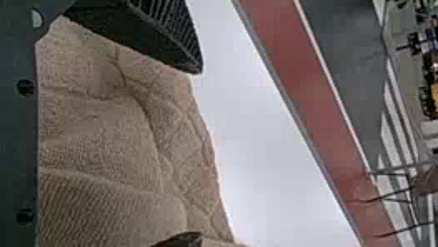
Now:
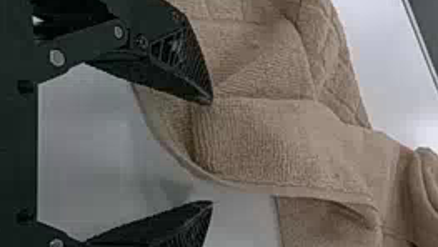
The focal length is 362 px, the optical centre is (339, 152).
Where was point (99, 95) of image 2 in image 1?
out of view
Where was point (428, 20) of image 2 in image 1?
[351, 94]
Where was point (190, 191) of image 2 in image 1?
out of view
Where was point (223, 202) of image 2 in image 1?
out of view
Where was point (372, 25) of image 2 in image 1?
[246, 146]
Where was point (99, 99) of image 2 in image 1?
out of view
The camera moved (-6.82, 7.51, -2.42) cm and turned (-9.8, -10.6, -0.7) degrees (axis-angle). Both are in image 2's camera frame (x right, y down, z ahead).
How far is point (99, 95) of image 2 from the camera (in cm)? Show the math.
In image 1: out of view, so can't triangulate
Depth by eye ≈ 16.9 cm
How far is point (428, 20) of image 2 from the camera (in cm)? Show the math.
In image 1: (351, 94)
Lens distortion: small
Corrected for the turn = (351, 94) rotated by (9.8, 10.6, 0.7) degrees = (423, 26)
Parallax in y = 26 − 20 = 6 px, too small to triangulate
Depth by eye ≈ 362.8 cm
